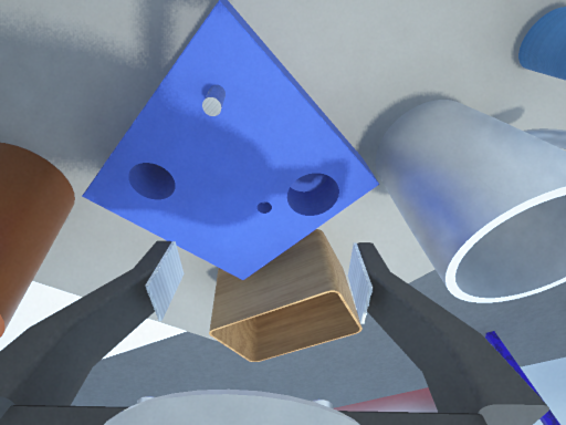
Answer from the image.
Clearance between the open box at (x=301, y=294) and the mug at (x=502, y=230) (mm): 63
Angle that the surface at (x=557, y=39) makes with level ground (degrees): 90
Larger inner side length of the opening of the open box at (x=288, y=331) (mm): 106
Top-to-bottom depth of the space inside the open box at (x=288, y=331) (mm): 61
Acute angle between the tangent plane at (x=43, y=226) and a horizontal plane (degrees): 82
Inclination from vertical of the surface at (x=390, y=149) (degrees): 3
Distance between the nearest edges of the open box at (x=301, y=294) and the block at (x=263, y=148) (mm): 9
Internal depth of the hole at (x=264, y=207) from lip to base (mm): 11
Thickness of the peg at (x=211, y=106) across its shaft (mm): 8
